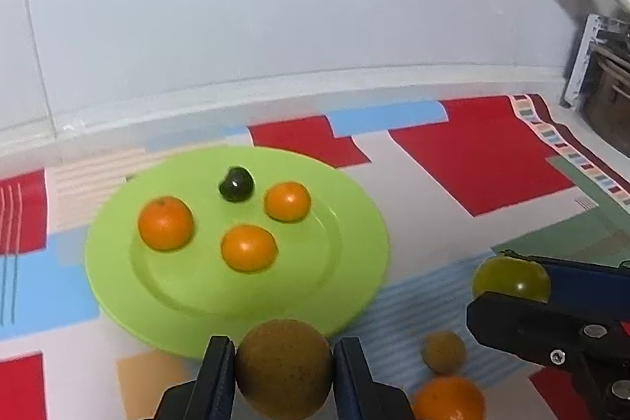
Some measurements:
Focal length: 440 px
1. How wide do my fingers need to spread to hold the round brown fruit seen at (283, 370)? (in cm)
around 2.5 centimeters
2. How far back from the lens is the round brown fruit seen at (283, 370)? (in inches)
around 4.3 inches
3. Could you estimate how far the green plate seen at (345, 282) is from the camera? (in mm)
around 287 millimeters
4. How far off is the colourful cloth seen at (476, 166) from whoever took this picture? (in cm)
around 42.7 centimeters
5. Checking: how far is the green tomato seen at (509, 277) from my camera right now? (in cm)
around 14.4 centimeters
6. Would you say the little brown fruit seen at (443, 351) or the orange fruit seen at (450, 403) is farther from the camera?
the little brown fruit
